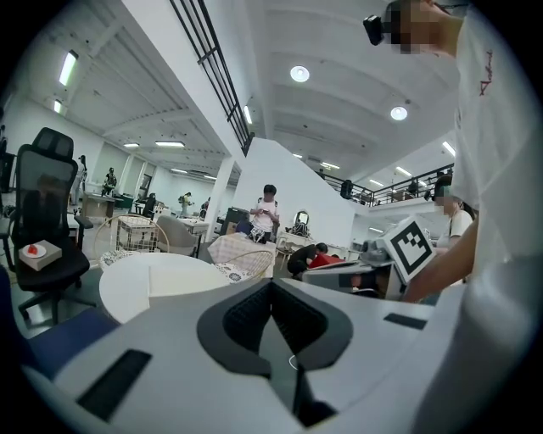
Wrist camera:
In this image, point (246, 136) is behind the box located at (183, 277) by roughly 3.70 metres.
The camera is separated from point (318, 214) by 3.89 metres.
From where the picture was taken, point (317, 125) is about 5.15 metres away.
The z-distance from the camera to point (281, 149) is 4.04 metres.
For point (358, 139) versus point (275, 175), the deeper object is point (358, 139).
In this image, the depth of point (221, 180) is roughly 3.17 metres.
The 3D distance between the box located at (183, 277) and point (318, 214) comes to 3.99 metres.
